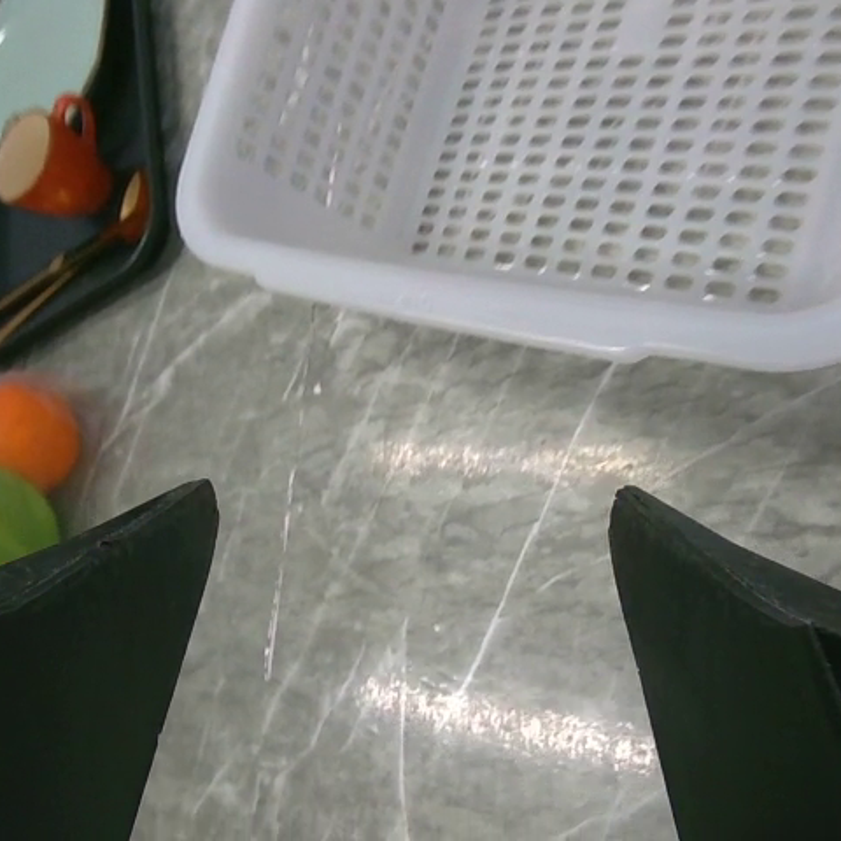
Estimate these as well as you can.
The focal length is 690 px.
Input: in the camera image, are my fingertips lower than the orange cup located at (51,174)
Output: Yes.
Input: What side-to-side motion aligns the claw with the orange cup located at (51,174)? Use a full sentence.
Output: Laterally, the orange cup located at (51,174) lies away from the gripper tips by 9.6 inches to the left.
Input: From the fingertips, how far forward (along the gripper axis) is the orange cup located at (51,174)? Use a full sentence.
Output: In the pointing direction, the distance still to close between the jaws and the orange cup located at (51,174) is 12.7 inches.
